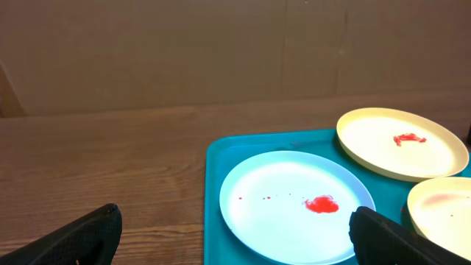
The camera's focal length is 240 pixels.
- From the wrist camera's point of view, how high or low is the tray at (226, 252) relative to the gripper's aim?
- 6.3 inches down.
- left/right distance from the fingertips to the pale plate at (438, 199)
- 10.2 inches right.
- how much further does the gripper need to advance to be level with the tray at (226, 252)
- Approximately 4.1 inches.
- how much further forward from the fingertips to the pale plate at (438, 199)
- Approximately 6.4 inches.
